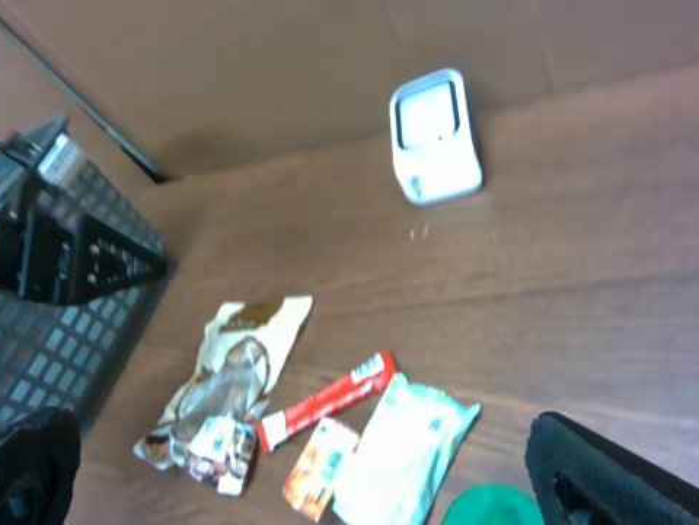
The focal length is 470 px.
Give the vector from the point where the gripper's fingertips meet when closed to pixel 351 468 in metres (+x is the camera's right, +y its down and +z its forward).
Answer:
(0.010, 0.134, 0.292)

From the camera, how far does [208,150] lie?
93.3cm

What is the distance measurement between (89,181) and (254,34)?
0.31m

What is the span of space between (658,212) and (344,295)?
306 millimetres

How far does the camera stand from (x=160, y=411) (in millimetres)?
579

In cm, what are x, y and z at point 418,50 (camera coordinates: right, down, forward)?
(8.4, -26.2, 59.2)

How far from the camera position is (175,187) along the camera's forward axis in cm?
97.7

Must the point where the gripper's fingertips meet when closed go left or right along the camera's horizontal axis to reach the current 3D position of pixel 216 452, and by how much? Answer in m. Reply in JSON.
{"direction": "left", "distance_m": 0.125}

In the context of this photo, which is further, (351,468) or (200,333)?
(200,333)

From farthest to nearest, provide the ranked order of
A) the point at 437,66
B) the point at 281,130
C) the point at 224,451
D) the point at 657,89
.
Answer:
1. the point at 281,130
2. the point at 437,66
3. the point at 657,89
4. the point at 224,451

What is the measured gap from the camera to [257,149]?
87.5 centimetres

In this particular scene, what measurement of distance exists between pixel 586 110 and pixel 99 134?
0.95 meters

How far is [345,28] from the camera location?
0.60 metres

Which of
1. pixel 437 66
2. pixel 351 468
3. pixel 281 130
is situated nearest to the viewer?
pixel 351 468

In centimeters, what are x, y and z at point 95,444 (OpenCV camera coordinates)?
(-34.1, 24.4, 60.1)

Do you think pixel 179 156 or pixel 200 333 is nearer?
pixel 200 333

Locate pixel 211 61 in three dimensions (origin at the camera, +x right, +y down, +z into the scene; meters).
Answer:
(-0.218, -0.317, 0.727)

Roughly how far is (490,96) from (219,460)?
530mm

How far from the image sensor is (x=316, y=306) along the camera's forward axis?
1.826ft

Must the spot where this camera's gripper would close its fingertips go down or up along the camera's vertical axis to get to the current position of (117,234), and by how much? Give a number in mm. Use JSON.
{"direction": "up", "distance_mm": 56}

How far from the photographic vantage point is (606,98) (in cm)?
53.4

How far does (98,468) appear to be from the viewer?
1.879ft

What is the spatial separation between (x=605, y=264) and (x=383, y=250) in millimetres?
226

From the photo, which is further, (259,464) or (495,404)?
(259,464)

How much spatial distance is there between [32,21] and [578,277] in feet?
3.14

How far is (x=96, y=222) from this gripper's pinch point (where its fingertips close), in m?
0.29

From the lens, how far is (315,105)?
0.73 metres
